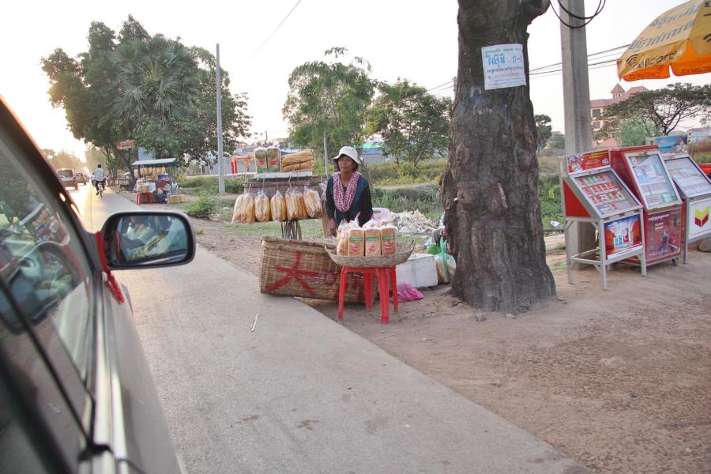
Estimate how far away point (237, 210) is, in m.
6.56
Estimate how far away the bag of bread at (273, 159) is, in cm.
689.1
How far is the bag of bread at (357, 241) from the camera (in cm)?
496.9
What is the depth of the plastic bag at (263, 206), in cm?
651.2
